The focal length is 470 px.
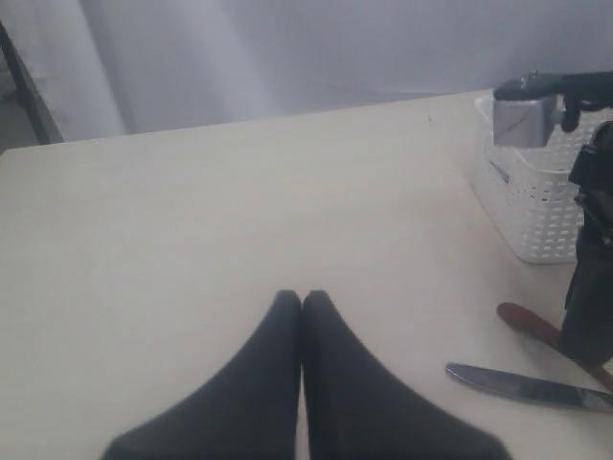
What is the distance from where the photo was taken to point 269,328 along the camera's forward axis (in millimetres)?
94

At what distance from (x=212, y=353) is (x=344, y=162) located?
0.921 feet

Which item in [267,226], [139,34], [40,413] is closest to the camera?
[40,413]

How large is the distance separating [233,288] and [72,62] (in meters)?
0.47

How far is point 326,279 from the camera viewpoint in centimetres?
38.2

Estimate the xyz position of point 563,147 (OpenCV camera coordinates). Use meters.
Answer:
(0.255, -0.061, 0.470)

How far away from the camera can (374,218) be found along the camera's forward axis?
44.6cm

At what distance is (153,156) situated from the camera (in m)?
0.59

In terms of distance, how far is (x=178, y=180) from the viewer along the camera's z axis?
1.748 feet

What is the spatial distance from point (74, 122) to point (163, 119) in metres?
0.14

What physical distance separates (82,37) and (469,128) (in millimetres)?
523

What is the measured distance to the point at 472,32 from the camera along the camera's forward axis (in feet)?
2.26

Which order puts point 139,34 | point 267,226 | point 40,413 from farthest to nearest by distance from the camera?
point 139,34 > point 267,226 > point 40,413

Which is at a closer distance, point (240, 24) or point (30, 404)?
point (30, 404)

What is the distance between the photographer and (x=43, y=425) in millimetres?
296

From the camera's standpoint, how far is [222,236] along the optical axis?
441 millimetres

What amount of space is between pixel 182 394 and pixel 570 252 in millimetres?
303

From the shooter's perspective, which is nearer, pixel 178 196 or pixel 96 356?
pixel 96 356

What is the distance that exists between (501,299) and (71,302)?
0.34 meters

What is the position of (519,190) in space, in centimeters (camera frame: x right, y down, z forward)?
(16.8, -1.4, 37.1)

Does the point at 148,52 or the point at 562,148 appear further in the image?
the point at 148,52

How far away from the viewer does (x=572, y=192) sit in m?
0.34

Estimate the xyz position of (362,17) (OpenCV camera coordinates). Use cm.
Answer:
(8.1, -26.7, 66.3)
